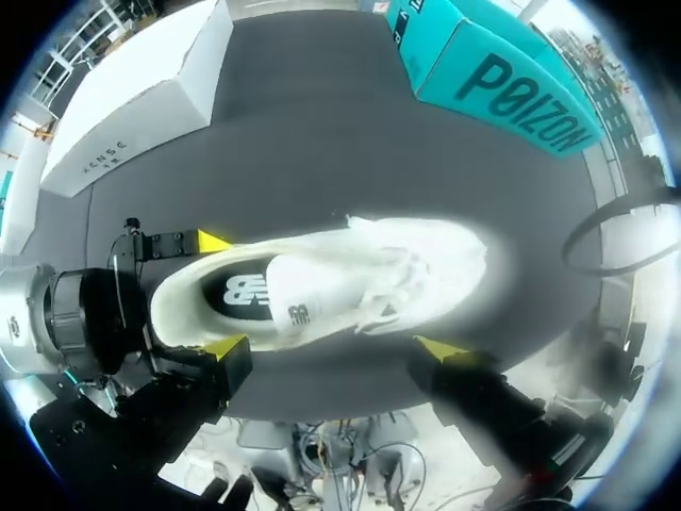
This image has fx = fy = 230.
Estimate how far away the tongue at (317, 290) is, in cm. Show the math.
True size ≈ 4.1 cm
Opposite edges: (317, 260), (317, 323)
Size in pixels = 323 - 260 = 63 px
Distance = focal length × true size / size in pixels = 230 × 4.1 / 63 = 15.0 cm
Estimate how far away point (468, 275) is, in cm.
18.5
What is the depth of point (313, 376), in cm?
22.1
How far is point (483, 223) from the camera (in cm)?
24.1
